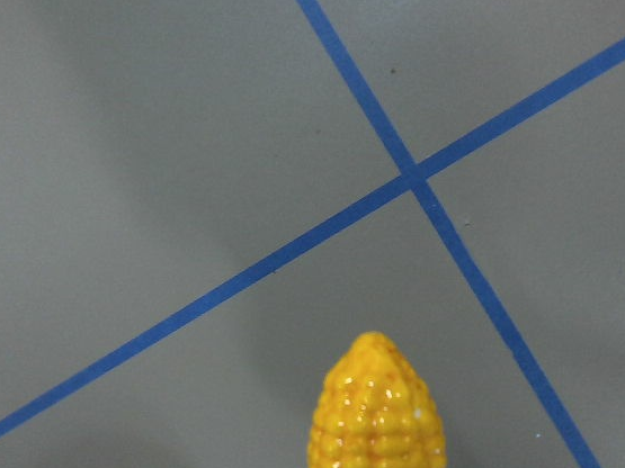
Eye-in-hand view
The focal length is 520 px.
Which object has the greater depth, pixel (557, 354) or pixel (135, 108)?
Answer: Pixel (135, 108)
How far into the scene is pixel (376, 230), counting from the camera in cm? Round it.
Answer: 30 centimeters
Please determine how far apart pixel (376, 230) and pixel (37, 396) are. Give it in cm. Round it.
Answer: 27 centimeters
Need to know how much deeper pixel (121, 381) is than pixel (474, 376). Give it in cm. Round it.
Answer: 6 centimeters
How far is pixel (23, 222) from where the picture was taken in cm? Round it.
Answer: 36 centimeters
Pixel (37, 396) is how far from the camera in cm? Round it.
Answer: 37 centimeters
